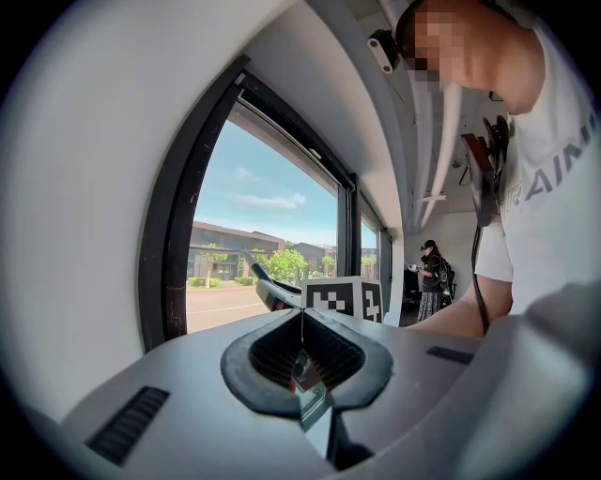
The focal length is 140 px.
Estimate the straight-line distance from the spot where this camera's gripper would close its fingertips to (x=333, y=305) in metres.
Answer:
0.033

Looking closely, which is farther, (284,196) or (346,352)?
(284,196)

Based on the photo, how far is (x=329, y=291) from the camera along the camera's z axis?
0.454 ft

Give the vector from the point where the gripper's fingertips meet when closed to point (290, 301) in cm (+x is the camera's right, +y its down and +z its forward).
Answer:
(-2.2, 2.8, 6.8)

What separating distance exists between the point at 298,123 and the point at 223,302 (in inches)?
26.69

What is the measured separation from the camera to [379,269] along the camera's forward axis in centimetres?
220.1

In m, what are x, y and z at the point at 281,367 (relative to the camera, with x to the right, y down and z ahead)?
(-0.013, 0.086, 0.075)

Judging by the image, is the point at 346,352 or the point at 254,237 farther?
the point at 254,237

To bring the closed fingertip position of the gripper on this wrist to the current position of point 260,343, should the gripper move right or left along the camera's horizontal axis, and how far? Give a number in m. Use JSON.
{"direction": "left", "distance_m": 0.030}

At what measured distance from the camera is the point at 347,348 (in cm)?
6.2

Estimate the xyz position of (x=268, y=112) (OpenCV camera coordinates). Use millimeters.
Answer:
(-110, -422, 367)

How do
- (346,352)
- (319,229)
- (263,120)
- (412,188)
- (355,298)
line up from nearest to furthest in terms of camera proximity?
(346,352)
(355,298)
(263,120)
(319,229)
(412,188)

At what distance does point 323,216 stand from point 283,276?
1.397 feet

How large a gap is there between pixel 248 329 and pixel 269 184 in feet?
1.812

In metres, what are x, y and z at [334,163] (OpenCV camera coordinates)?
(0.170, -0.390, 0.665)

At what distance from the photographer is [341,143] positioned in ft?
2.206

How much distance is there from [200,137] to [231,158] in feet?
0.650

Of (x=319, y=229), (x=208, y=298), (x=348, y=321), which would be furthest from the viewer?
(x=319, y=229)

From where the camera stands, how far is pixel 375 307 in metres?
0.140

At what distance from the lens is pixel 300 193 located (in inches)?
26.68

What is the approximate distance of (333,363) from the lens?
69mm

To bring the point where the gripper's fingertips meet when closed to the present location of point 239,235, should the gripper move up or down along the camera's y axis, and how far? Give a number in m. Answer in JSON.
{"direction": "up", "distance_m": 0.066}

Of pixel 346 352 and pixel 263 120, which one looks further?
pixel 263 120

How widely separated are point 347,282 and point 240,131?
583mm

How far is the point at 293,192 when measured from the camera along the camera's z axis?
2.098 ft

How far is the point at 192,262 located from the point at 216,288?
109 millimetres

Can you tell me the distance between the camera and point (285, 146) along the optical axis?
578 mm
